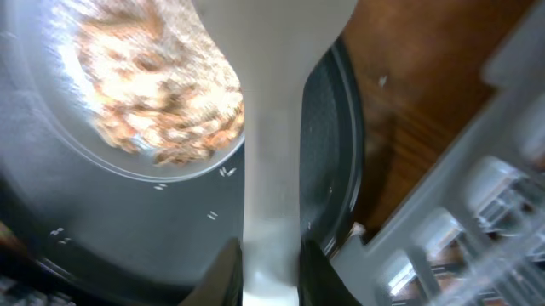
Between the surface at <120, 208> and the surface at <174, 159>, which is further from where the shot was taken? The surface at <120, 208>.
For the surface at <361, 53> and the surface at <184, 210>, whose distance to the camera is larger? The surface at <184, 210>.
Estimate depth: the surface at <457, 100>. About 7.8 inches.
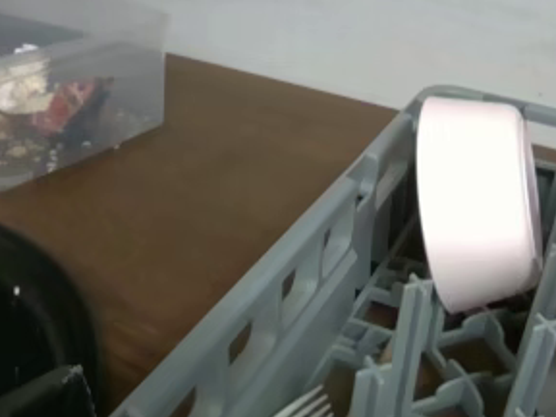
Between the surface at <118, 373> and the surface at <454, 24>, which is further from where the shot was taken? The surface at <454, 24>.
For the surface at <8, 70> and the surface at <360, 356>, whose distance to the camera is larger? The surface at <8, 70>.
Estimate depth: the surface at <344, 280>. About 12.6 inches.
